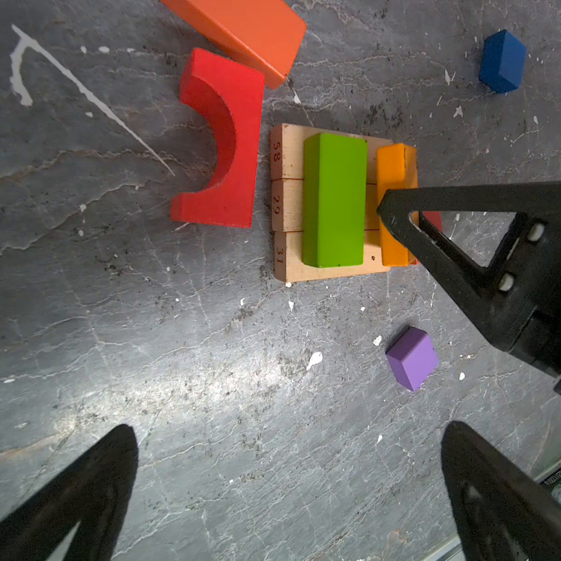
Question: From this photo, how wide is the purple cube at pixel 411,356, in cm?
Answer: 3.5 centimetres.

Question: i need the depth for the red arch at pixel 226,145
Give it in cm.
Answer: 13.7 centimetres.

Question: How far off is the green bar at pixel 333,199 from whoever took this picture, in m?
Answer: 0.154 metres.

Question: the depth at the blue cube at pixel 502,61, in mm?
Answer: 227 millimetres.

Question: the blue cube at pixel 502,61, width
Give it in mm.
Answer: 33 millimetres.

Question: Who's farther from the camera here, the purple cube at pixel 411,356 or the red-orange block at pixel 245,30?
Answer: The purple cube.

